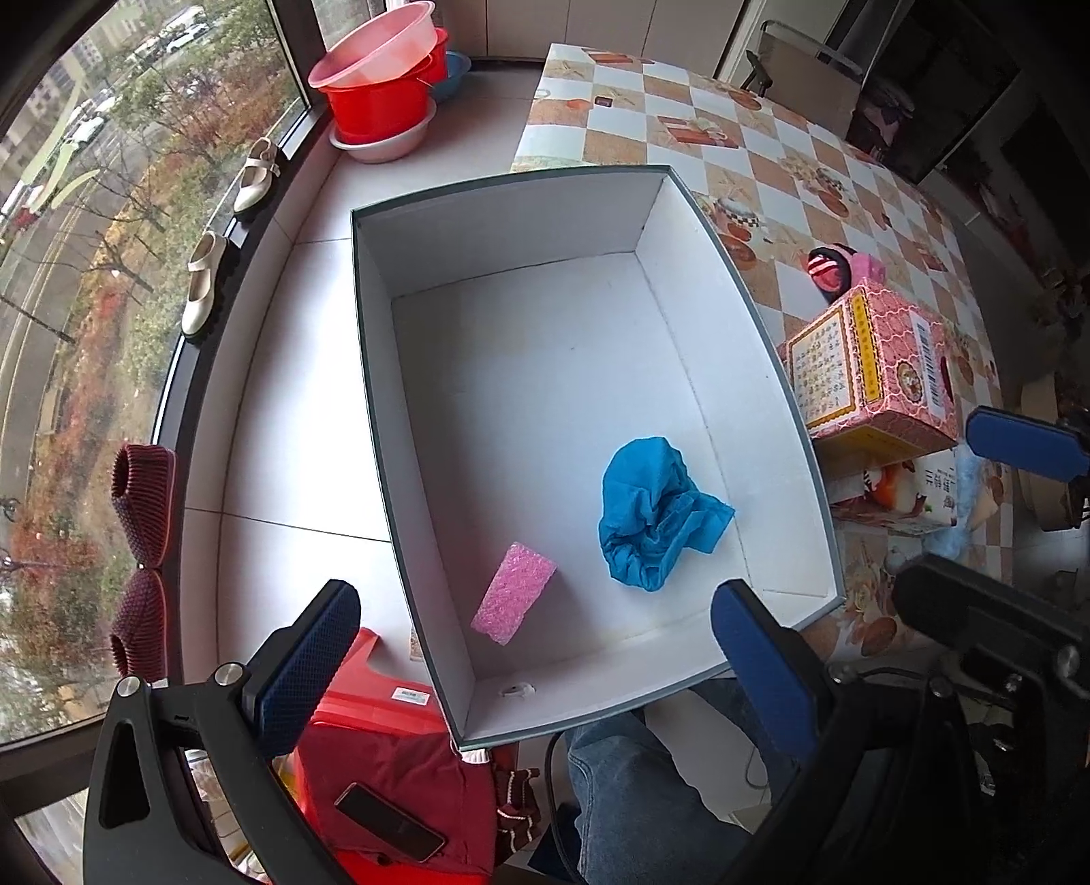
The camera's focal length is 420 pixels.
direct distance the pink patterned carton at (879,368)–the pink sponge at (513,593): 8.1 inches
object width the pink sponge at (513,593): 0.9 inches
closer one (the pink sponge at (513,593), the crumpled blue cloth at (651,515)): the pink sponge
